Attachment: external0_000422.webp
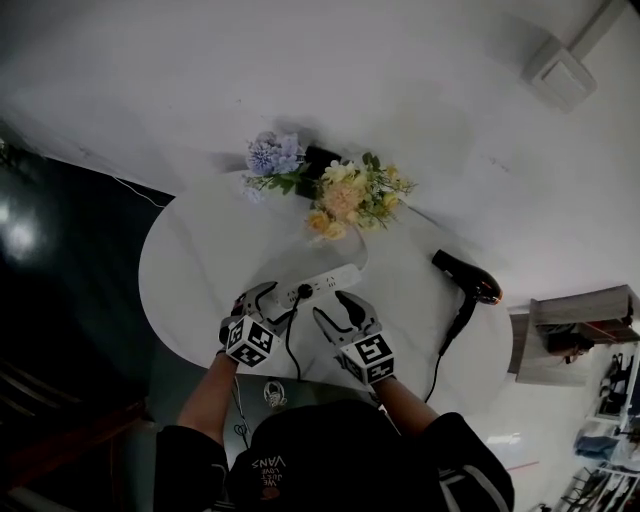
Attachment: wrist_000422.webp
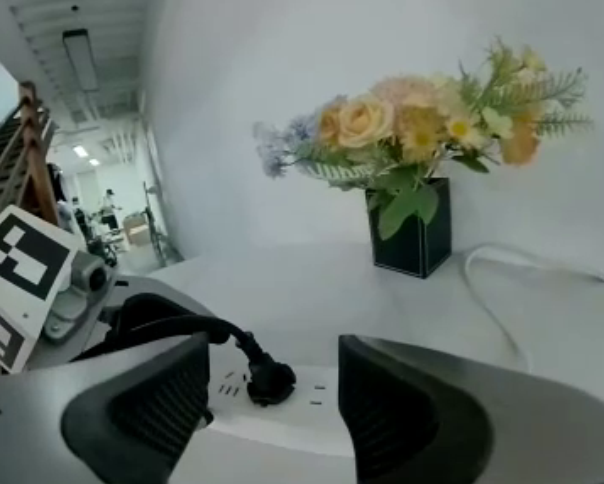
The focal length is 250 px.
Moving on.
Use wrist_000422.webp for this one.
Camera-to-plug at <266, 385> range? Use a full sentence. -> The camera is separated from the plug at <266, 385> by 164 millimeters.
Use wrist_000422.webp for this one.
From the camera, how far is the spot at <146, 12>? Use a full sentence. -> From where the picture was taken, the spot at <146, 12> is about 1555 millimeters away.
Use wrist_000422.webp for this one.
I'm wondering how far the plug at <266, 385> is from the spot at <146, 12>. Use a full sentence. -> As the crow flies, the spot at <146, 12> to the plug at <266, 385> is 3001 millimeters.
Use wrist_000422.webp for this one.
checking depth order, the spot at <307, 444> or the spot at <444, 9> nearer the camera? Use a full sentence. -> Between the spot at <307, 444> and the spot at <444, 9>, the one closer to the camera is the spot at <307, 444>.
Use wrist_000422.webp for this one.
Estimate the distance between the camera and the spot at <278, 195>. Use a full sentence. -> Judging by eye, the spot at <278, 195> is 776 millimeters from the camera.
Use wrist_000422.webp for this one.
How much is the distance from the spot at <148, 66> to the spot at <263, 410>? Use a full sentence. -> Taking depth into account, the spot at <148, 66> and the spot at <263, 410> are 3028 millimeters apart.
